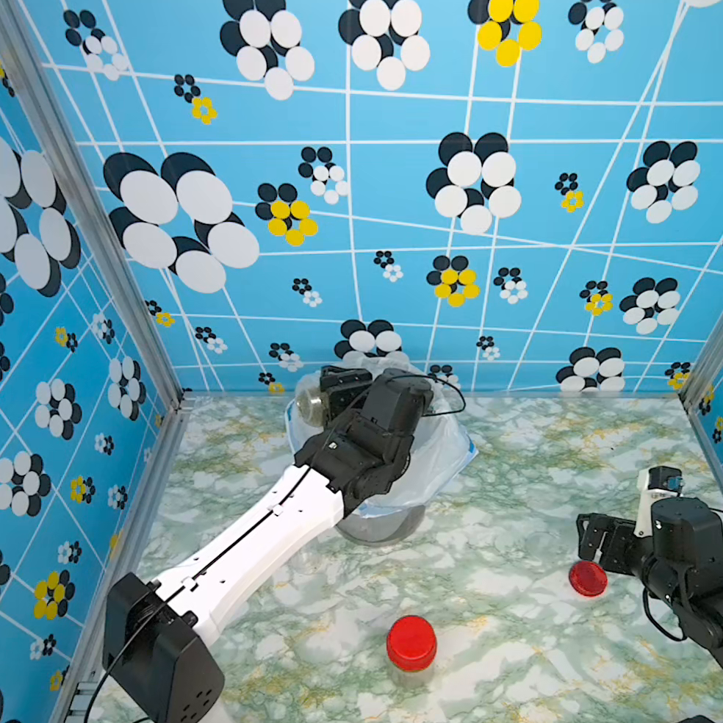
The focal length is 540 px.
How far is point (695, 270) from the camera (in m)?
1.025
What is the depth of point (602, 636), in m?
0.883
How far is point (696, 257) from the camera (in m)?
1.008
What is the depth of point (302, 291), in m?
1.071
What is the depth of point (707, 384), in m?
1.201
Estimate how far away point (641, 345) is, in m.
1.162
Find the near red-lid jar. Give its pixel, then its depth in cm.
(411, 642), 75.3 cm
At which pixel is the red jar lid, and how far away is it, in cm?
(590, 580), 92.9 cm
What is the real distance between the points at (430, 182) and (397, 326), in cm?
30.5
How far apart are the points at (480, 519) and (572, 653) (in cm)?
28.0
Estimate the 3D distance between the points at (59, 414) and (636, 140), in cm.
101.8
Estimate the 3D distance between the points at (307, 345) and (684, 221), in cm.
75.4
